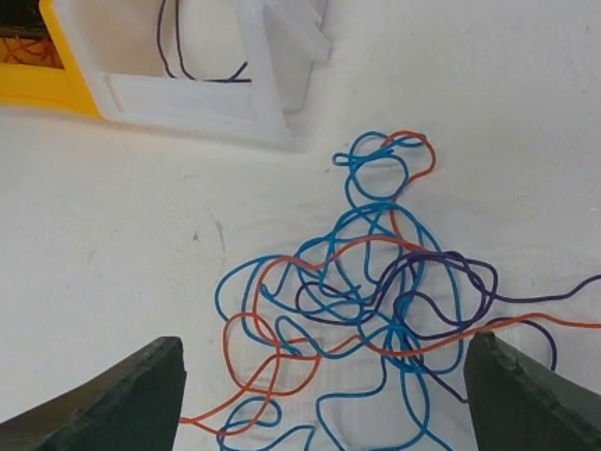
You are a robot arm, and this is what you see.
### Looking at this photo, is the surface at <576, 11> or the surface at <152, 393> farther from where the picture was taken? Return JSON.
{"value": "surface at <576, 11>"}

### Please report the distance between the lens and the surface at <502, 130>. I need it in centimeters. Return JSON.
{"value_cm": 28.9}

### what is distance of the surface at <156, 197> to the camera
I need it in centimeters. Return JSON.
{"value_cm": 36.9}

